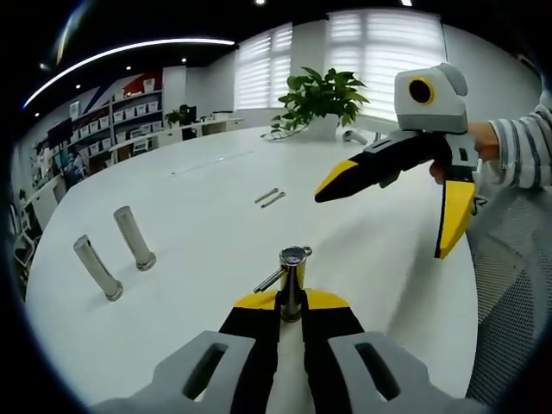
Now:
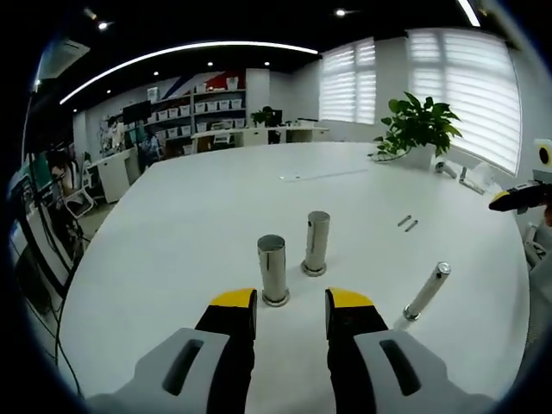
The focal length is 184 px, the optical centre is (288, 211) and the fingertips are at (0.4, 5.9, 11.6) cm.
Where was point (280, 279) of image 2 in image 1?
[101, 274]
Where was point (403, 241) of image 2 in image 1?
[257, 217]
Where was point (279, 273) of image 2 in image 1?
[97, 269]
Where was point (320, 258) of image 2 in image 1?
[141, 251]
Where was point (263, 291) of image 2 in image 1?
[103, 288]
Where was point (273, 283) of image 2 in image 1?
[99, 279]
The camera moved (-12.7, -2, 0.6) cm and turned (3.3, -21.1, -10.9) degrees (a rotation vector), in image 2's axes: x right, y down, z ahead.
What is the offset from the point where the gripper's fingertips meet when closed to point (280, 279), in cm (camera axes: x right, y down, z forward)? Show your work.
Same point in image 1: (101, 274)
Lens distortion: too large to triangulate
Depth by eye ≈ 13.7 cm
Right of the camera ≈ -0.6 cm
Down from the camera ≈ 5.3 cm
Offset = (right, down, depth) - fingertips = (-0.6, 5.3, 13.7) - (0.4, 5.9, 11.6) = (-1.0, -0.6, 2.1) cm
Would closing now pinch that exact spot? no
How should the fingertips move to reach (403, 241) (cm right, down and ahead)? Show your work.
Same point in image 1: (257, 217)
Lens distortion: too large to triangulate
Depth by eye ≈ 22.6 cm
Right of the camera ≈ 16.6 cm
Down from the camera ≈ 4.4 cm
Offset = (right, down, depth) - fingertips = (16.6, 4.4, 22.6) - (0.4, 5.9, 11.6) = (16.2, -1.5, 11.0) cm
Would closing now pinch that exact spot? no
